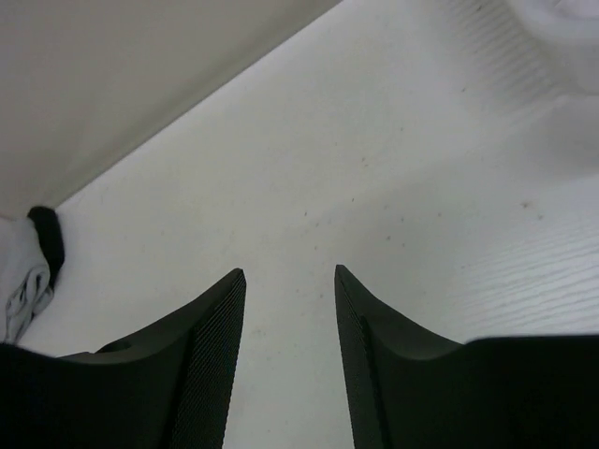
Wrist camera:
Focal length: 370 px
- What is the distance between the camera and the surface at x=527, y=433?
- Its depth is about 1 inch.
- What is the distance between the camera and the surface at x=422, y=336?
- Its depth is about 3 inches.
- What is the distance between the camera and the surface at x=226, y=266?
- Its depth is about 16 inches.
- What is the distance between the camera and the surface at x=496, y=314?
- Its depth is about 10 inches.
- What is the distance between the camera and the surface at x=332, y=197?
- Its depth is about 14 inches.
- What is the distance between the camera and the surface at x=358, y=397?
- Its depth is about 4 inches.
